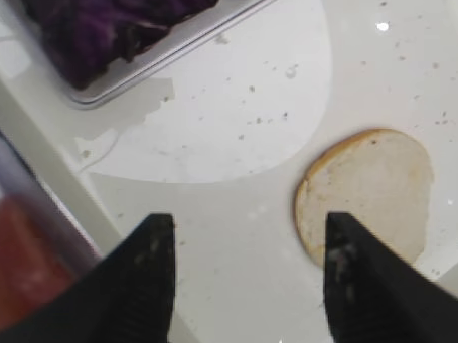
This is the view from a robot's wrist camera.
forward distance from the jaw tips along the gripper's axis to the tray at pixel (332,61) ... 0.15 metres
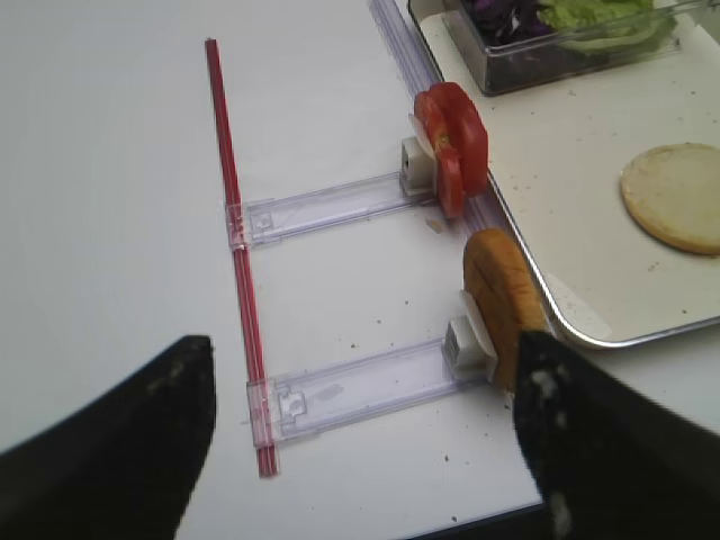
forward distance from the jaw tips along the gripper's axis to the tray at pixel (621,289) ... 0.21 metres
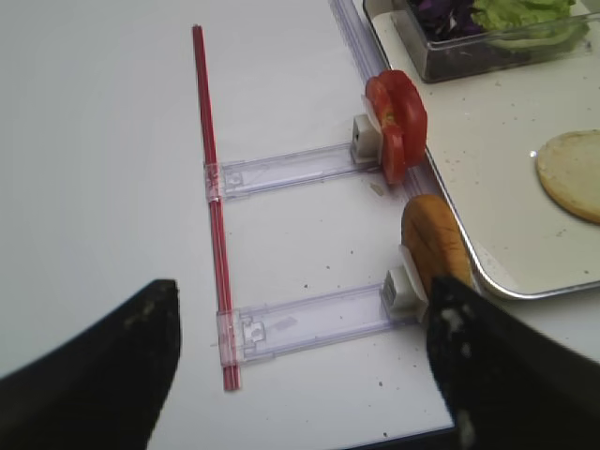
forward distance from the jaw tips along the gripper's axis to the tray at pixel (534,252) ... 0.21 metres
